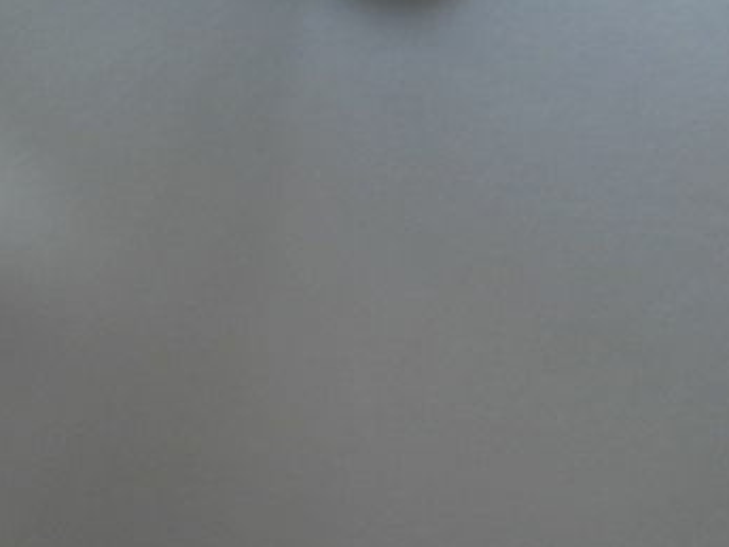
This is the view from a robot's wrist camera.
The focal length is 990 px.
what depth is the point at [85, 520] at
272 millimetres

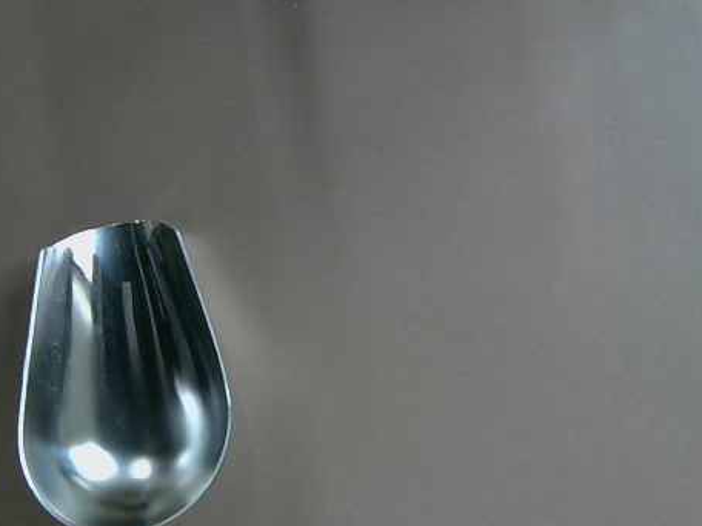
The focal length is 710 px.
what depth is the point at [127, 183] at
367 millimetres

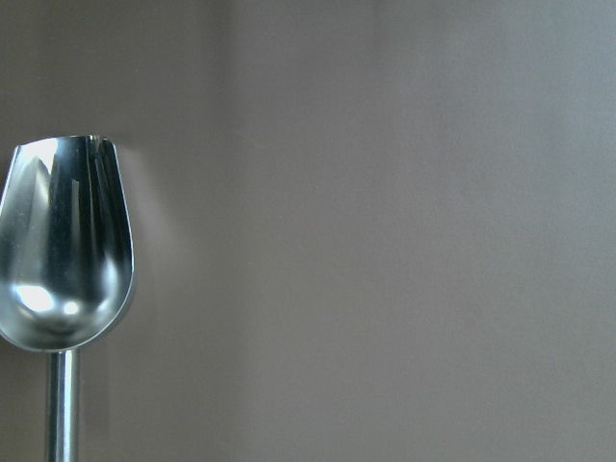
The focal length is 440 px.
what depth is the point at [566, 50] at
314 millimetres

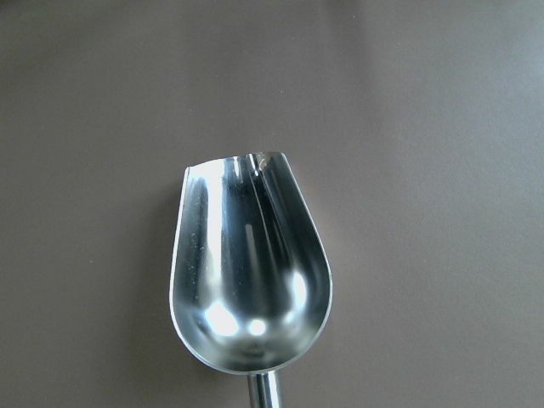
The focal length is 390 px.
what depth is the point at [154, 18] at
323 millimetres

